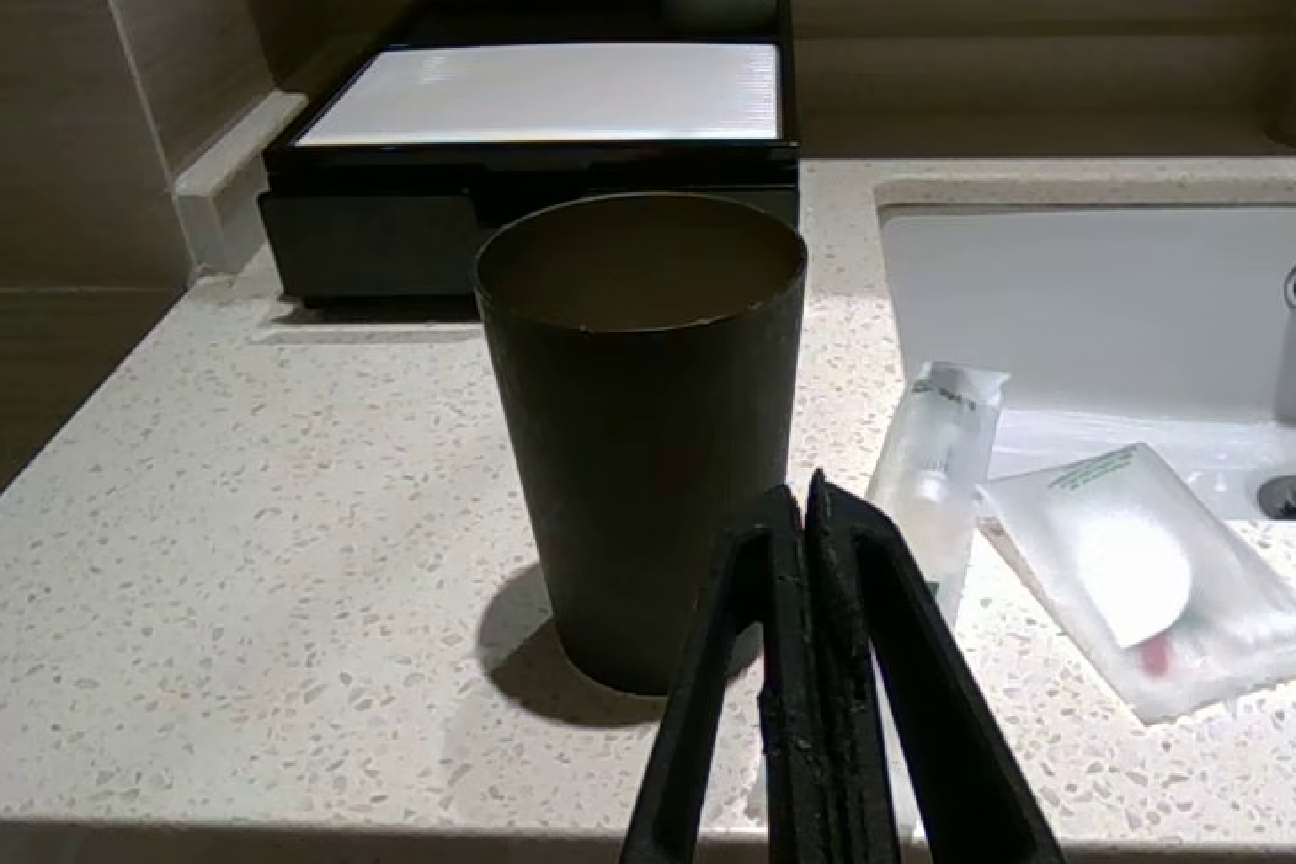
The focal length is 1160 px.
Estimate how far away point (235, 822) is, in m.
0.282
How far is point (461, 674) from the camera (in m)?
0.319
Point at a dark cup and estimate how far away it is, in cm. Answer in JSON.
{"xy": [640, 283], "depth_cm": 30.9}
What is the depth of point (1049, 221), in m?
0.626
